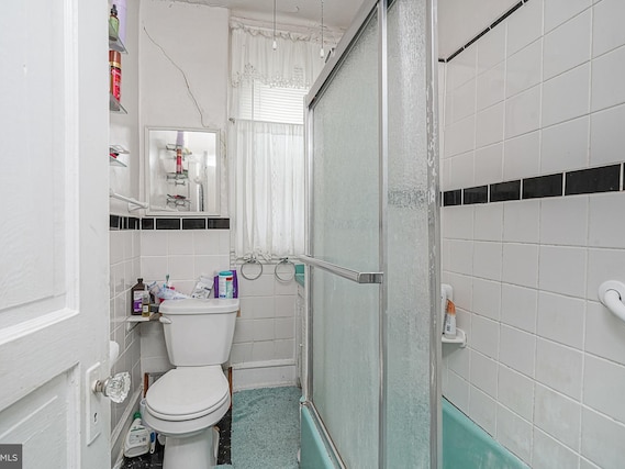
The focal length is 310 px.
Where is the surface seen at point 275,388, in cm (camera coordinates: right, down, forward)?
(-27, 111, 226)

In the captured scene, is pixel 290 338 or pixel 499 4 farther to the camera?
pixel 290 338

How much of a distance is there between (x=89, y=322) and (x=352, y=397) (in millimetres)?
767

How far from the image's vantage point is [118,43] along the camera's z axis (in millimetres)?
1186

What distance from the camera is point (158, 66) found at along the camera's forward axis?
6.42ft

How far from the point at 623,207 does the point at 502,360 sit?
0.64 metres

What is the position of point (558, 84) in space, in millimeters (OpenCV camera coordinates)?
(736, -452, 983)

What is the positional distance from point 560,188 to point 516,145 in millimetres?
234

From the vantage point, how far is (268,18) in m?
2.20

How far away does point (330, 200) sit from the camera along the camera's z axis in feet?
4.00

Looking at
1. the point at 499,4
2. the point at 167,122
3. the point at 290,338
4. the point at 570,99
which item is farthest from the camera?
the point at 290,338

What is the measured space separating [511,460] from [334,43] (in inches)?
102

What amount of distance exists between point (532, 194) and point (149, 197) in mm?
1970

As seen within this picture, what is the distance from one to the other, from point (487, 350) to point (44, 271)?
1.39 meters

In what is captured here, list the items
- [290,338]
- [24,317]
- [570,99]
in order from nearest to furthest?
[24,317], [570,99], [290,338]

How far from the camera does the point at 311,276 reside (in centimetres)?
146

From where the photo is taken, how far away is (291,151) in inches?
90.3

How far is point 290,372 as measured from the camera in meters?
2.32

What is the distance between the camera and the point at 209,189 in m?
2.06

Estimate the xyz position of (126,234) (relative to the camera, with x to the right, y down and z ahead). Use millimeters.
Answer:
(-1020, 0, 1674)

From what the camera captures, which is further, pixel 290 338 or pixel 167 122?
pixel 290 338

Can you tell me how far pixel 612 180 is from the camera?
2.76ft
